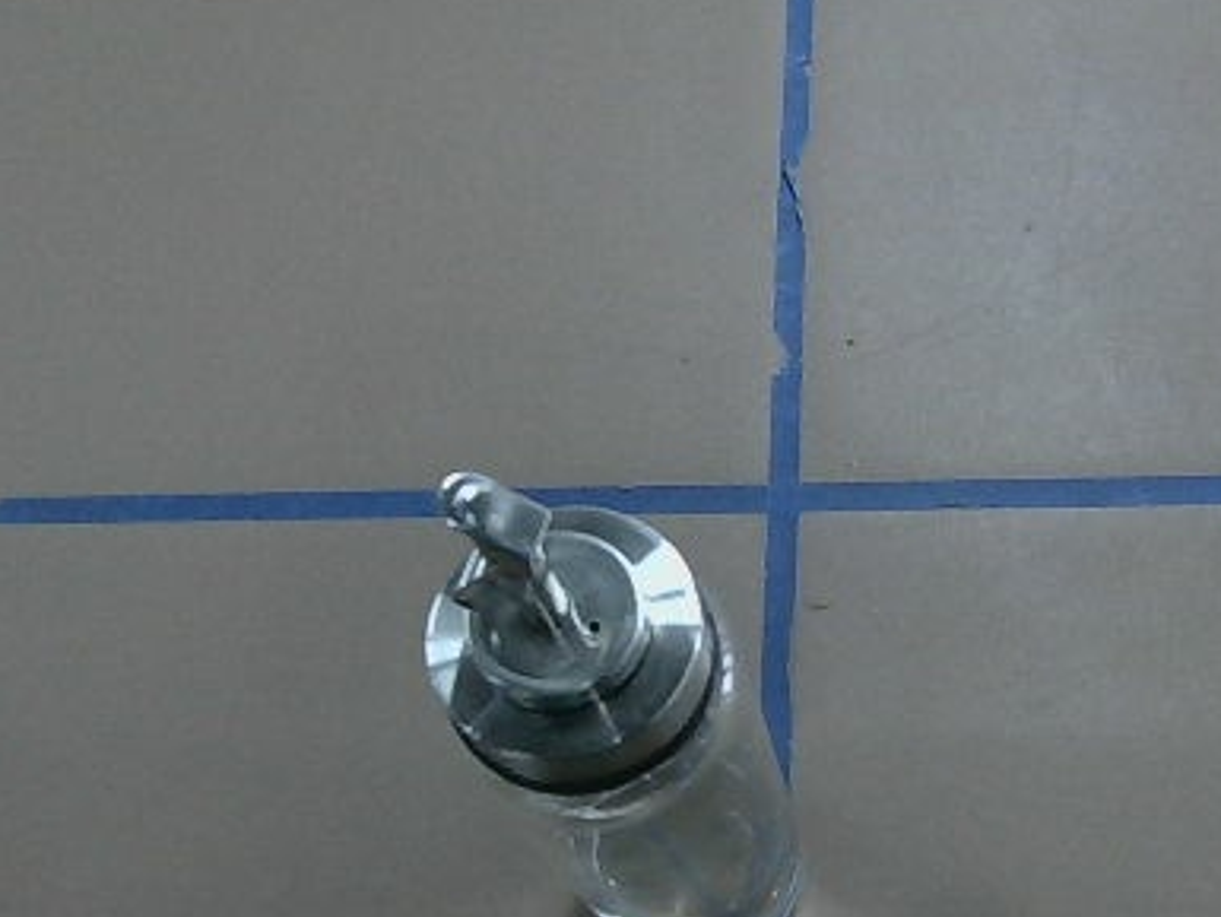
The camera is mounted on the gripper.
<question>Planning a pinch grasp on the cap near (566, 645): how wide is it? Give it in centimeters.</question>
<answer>5.2 cm</answer>
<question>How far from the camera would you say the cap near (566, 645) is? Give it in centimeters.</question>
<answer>25.9 cm</answer>
